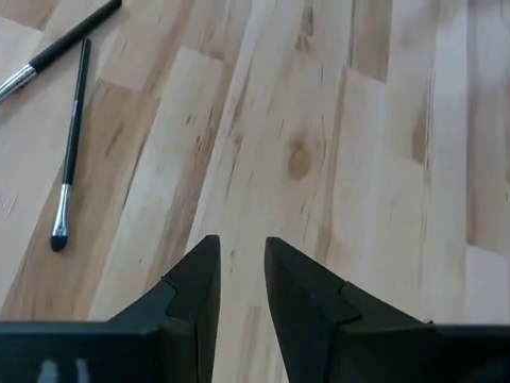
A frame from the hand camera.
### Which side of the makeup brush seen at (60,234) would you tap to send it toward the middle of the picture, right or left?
Left.

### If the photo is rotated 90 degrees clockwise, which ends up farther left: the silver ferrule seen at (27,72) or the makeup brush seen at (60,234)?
The makeup brush.

